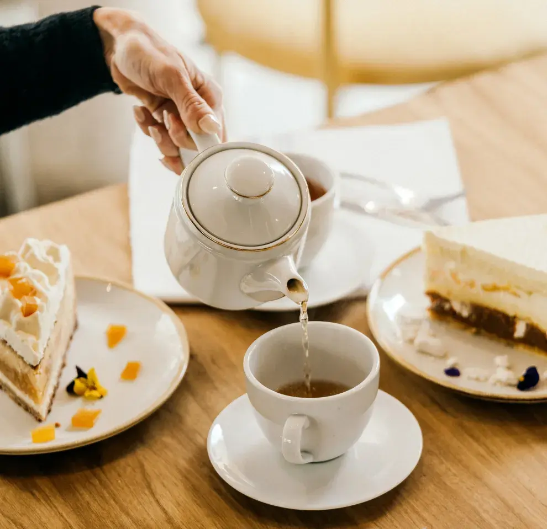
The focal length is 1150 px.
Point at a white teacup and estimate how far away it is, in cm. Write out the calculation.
Position in the image: (313, 414)
Edges: (304, 463), (319, 321)
Size in the image = sqrt((319 - 304)**2 + (463 - 321)**2) = 143 px
True size ~ 9.4 cm
Depth = focal length * true size / size in the image = 1150 * 9.4 / 143 = 75.6 cm
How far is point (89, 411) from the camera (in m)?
0.829
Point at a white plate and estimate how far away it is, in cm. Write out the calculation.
Position in the image: (315, 479)
Edges: (212, 462), (419, 457)
Size in the image = sqrt((419 - 212)**2 + (462 - 457)**2) = 207 px
True size ~ 13.9 cm
Depth = focal length * true size / size in the image = 1150 * 13.9 / 207 = 77.2 cm
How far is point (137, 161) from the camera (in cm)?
121.5
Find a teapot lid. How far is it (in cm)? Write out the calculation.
Position in the image: (245, 194)
Edges: (183, 182), (308, 207)
Size in the image = sqrt((308 - 183)**2 + (207 - 182)**2) = 127 px
True size ~ 8.2 cm
Depth = focal length * true size / size in the image = 1150 * 8.2 / 127 = 74.3 cm
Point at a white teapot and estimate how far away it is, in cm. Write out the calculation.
Position in the image: (238, 226)
Edges: (235, 142), (240, 309)
Size in the image = sqrt((240 - 235)**2 + (309 - 142)**2) = 167 px
True size ~ 10.8 cm
Depth = focal length * true size / size in the image = 1150 * 10.8 / 167 = 74.4 cm
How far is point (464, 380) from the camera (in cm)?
84.2
